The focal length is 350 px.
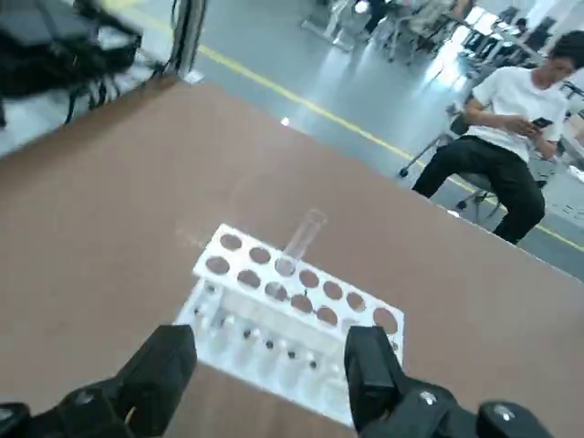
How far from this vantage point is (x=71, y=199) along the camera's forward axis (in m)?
0.432

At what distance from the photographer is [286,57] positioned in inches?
131.05

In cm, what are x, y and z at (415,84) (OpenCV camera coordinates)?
(153.1, -175.5, 444.9)

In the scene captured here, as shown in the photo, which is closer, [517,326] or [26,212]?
[26,212]

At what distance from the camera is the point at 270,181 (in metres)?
0.616

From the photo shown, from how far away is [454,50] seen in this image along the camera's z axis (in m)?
5.969

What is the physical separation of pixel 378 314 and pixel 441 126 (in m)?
3.812

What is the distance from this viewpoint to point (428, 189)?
6.340ft

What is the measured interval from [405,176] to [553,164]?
90.2 centimetres

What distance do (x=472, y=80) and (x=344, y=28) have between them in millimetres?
2442

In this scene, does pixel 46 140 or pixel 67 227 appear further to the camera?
pixel 46 140

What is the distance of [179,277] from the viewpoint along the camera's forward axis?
41.8 cm

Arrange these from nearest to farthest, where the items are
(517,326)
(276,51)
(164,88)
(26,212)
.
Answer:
(26,212) → (517,326) → (164,88) → (276,51)

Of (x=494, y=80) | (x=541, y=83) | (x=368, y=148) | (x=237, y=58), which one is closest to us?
(x=541, y=83)

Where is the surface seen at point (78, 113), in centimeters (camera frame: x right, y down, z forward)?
(-33.4, -16.9, 54.1)

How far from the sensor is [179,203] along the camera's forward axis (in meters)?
0.498

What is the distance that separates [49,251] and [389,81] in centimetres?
427.2

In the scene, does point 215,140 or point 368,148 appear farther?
point 368,148

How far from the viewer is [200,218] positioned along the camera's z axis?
0.495 meters

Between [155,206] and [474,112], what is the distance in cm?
201.2

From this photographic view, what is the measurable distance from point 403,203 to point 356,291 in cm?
41.8

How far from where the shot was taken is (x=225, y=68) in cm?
266.4

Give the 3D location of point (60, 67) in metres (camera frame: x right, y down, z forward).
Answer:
(-0.357, -0.237, 0.534)
